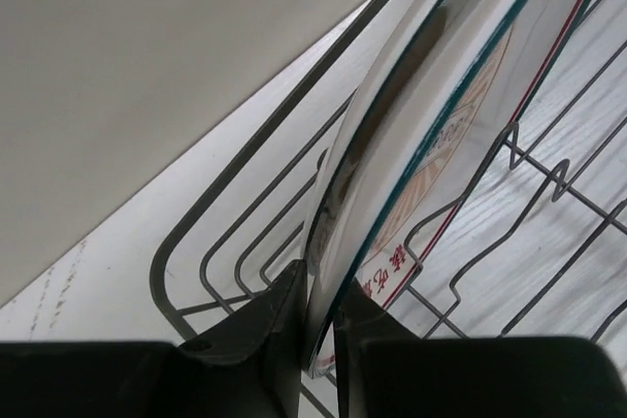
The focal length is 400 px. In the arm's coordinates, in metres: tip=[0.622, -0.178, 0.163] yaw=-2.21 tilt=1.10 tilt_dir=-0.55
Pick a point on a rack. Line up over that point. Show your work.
Rack: at (555, 174)
Spot straight below the gripper: (361, 287)
Gap right in the picture ≈ 0.131 m
Gap up in the picture ≈ 0.071 m
Picture right, in the arm's axes = (cos(yaw), sin(yaw)) = (cos(-2.21), sin(-2.21)) = (-0.597, -0.803)
Picture up, in the arm's axes = (-sin(yaw), cos(yaw)) = (0.803, -0.597)
Move = gap right × picture right + gap up × picture up = 0.131 × (-0.597, -0.803) + 0.071 × (0.803, -0.597) = (-0.021, -0.148) m
New position = tip + move = (0.622, -0.178) + (-0.021, -0.148) = (0.601, -0.326) m
Distance to move = √((-0.021)² + (-0.148)²) = 0.149 m
Already lined up (within 0.02 m)? 0.149 ≥ 0.02, so no
